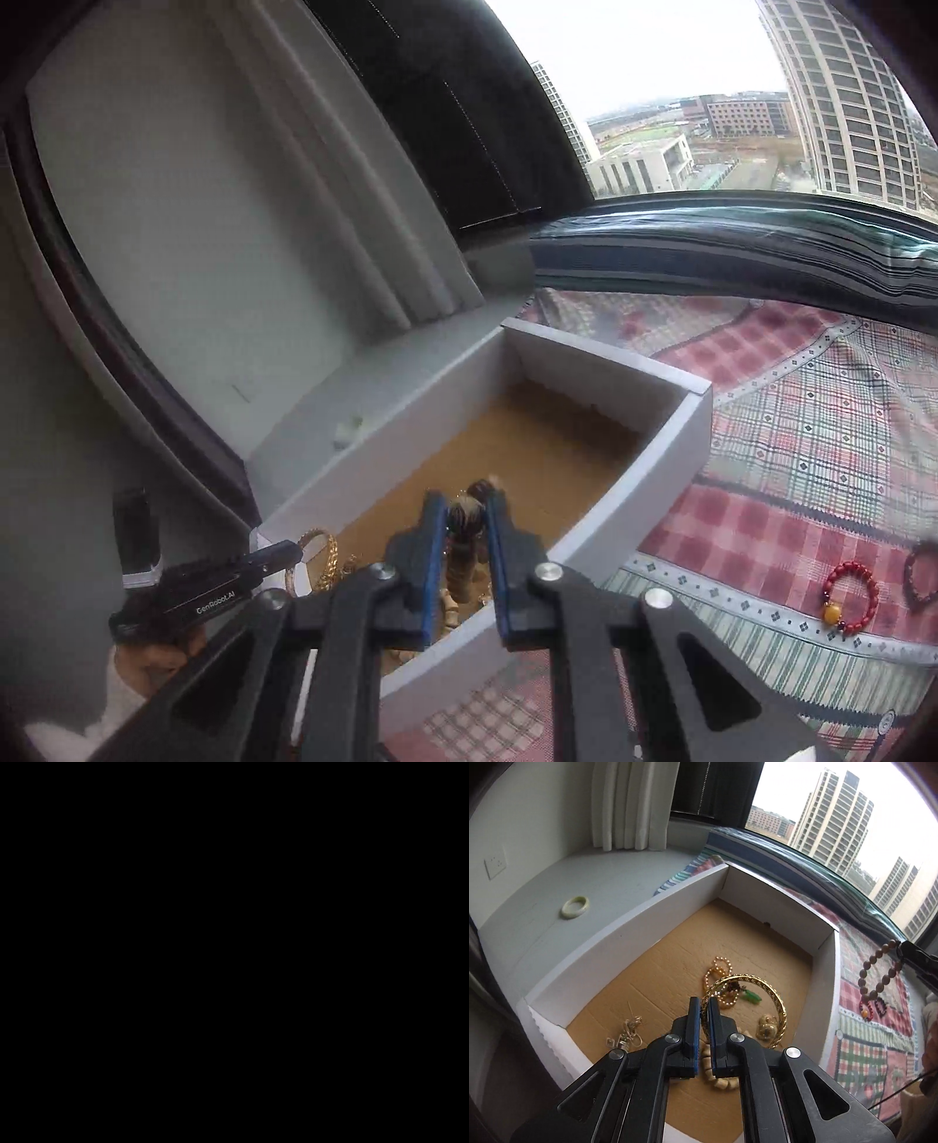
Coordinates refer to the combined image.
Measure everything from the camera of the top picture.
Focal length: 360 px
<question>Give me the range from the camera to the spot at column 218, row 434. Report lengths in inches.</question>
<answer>~34.2 inches</answer>
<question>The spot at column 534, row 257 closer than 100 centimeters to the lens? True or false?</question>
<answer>true</answer>
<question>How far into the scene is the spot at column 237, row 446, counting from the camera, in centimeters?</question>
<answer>~90.9 centimeters</answer>
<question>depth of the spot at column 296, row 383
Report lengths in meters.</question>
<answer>~0.988 meters</answer>
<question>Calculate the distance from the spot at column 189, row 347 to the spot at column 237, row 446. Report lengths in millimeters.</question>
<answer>~320 millimeters</answer>
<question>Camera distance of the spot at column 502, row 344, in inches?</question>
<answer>~19.8 inches</answer>
